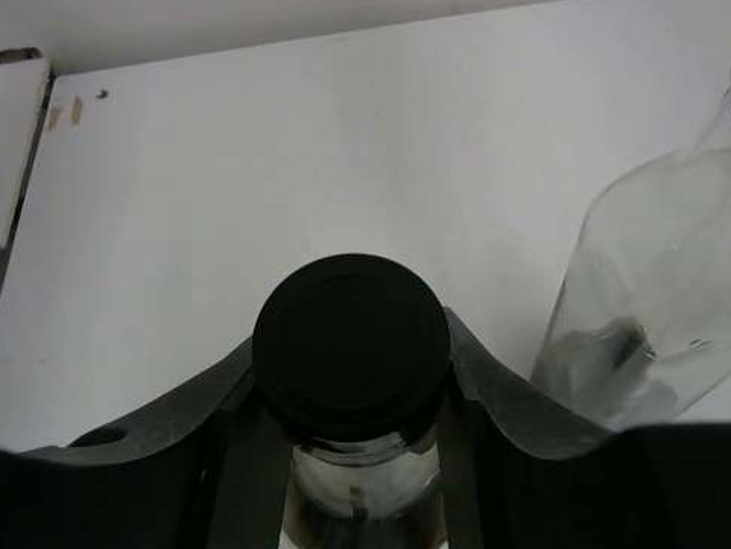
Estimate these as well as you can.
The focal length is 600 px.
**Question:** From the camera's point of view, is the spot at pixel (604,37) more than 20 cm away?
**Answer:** Yep

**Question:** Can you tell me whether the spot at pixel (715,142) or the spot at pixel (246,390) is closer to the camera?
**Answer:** The spot at pixel (246,390)

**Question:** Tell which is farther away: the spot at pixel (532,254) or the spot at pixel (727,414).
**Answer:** The spot at pixel (532,254)

